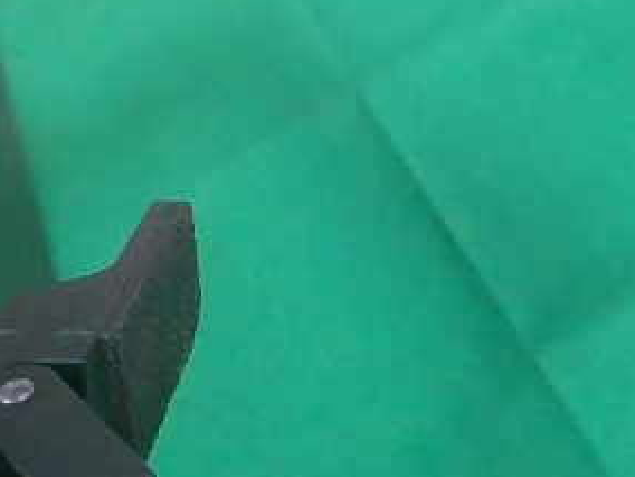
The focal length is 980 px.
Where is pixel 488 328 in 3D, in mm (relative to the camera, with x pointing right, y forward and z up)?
(115, 647, -60)

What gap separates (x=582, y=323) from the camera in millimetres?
617

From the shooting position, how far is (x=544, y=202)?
67.3 cm

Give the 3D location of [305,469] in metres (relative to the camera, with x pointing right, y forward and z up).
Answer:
(-0.006, 0.657, -0.151)

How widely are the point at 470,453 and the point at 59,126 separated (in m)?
0.519

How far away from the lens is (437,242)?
0.698 meters

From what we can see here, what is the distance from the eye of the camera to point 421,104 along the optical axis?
76.5cm

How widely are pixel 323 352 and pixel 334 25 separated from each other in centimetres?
30.6

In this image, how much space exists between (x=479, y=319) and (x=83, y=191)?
394 mm

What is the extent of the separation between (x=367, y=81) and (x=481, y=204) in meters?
0.165

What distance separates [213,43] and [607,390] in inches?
19.47

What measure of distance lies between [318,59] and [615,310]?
0.354 meters

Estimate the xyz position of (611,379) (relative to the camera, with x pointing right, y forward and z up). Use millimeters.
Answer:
(183, 592, -88)

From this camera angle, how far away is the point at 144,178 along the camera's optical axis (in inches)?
33.60

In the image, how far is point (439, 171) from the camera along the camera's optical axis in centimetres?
72.7

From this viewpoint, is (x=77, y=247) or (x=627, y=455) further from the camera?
(x=77, y=247)

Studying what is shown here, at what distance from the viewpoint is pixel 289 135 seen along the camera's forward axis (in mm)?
808

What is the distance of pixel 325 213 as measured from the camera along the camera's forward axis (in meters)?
0.753

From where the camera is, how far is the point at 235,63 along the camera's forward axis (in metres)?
0.875
